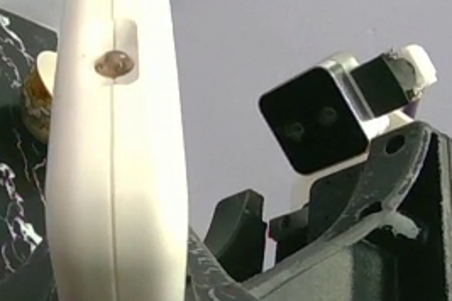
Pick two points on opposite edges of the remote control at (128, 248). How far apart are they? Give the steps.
Physical span ≈ 1.6 cm
Edge pixels: (49, 248), (185, 248)
Span in the image = 185 − 49 = 136 px
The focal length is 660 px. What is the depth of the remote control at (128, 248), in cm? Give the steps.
Depth = focal length × physical span ÷ span in the image = 660 × 1.6 ÷ 136 = 7.8 cm
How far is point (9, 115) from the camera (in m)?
0.714
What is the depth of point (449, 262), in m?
0.194
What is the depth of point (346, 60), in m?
0.272
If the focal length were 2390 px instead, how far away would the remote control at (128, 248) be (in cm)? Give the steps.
Depth = focal length × physical span ÷ span in the image = 2390 × 1.6 ÷ 136 = 28.1 cm
